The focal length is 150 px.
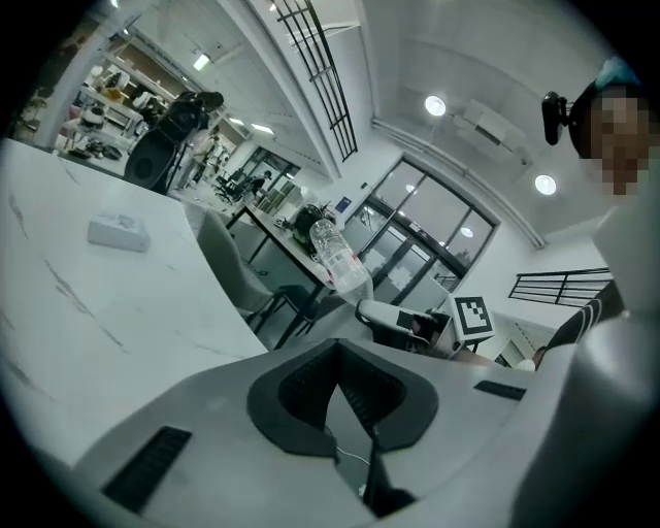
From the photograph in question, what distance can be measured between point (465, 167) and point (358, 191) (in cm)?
293.5

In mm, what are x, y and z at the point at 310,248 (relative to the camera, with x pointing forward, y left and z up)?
(1296, 191, 129)

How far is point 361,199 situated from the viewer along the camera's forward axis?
4025 millimetres

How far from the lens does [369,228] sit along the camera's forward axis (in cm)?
419.5

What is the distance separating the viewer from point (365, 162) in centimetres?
406.2

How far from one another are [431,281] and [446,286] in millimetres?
431

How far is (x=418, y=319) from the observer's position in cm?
19.8

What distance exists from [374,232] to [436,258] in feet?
5.875

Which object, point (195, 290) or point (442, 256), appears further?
point (442, 256)

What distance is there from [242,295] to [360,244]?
153.27 inches

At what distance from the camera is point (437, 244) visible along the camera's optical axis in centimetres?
365.2

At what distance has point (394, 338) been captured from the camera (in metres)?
0.209

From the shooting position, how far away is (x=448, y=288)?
3.543 meters

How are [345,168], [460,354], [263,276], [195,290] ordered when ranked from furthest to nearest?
[345,168]
[263,276]
[195,290]
[460,354]

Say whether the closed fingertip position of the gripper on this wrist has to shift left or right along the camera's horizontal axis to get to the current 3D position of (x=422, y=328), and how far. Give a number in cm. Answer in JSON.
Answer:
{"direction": "right", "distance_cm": 11.6}

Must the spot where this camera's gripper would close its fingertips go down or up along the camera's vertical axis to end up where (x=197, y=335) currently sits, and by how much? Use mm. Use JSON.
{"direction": "down", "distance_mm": 48}

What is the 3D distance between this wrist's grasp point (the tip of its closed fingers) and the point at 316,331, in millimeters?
1848

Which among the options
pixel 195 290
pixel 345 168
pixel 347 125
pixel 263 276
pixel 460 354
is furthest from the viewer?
pixel 345 168

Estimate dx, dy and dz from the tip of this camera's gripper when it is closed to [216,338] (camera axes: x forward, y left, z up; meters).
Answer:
(0.076, 0.182, -0.059)

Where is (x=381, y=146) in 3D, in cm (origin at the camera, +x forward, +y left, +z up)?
(396.5, -142.2, 351.1)

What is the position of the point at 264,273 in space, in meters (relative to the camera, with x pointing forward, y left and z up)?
(1.926, 0.896, -0.135)

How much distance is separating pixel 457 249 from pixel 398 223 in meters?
1.750

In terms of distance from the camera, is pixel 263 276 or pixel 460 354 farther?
pixel 263 276

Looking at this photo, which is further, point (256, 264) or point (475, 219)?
point (475, 219)

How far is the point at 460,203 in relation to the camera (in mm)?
3561

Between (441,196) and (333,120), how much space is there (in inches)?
136.67

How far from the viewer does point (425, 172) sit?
3.860 m
